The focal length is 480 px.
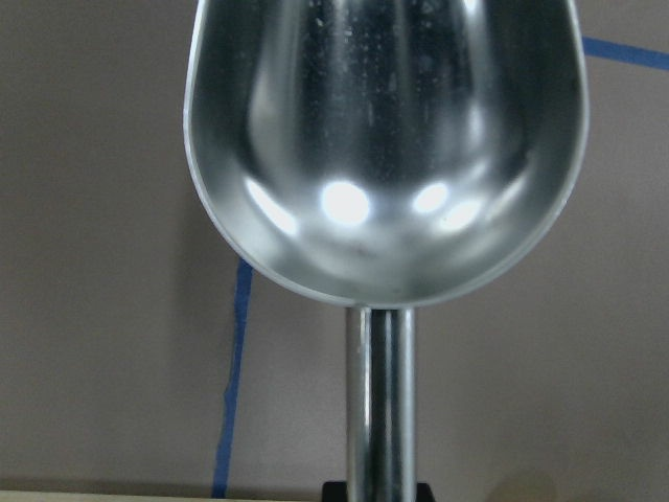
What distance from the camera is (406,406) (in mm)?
115

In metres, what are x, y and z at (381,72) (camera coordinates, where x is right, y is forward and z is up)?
(0.013, 0.143, 0.052)

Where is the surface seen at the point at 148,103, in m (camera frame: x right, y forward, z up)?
(-0.108, 0.279, 0.085)

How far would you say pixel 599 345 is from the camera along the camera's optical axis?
1.165ft

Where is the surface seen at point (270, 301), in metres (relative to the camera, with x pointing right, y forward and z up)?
(-0.043, 0.316, -0.034)

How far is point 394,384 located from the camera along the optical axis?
0.11 m

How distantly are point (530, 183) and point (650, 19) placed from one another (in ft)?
0.81

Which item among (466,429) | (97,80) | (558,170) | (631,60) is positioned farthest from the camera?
(466,429)

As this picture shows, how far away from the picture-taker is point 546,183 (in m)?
0.14

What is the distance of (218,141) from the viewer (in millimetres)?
134

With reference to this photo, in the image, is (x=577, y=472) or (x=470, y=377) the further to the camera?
(x=577, y=472)

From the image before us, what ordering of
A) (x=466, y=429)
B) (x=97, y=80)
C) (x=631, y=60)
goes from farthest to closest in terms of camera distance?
(x=466, y=429), (x=631, y=60), (x=97, y=80)

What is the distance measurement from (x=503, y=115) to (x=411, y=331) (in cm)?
7.1

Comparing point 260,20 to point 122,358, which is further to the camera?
point 122,358

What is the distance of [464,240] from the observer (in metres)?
0.14

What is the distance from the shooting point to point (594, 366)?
0.36 metres

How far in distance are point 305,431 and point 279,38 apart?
27.6cm

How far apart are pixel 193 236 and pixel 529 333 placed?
0.24 metres

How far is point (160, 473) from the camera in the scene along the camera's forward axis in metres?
0.34

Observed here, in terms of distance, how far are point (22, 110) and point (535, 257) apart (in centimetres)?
33.0

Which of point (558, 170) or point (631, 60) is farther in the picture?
point (631, 60)

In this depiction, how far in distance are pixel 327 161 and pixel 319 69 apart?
28 millimetres

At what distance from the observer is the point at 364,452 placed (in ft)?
0.37
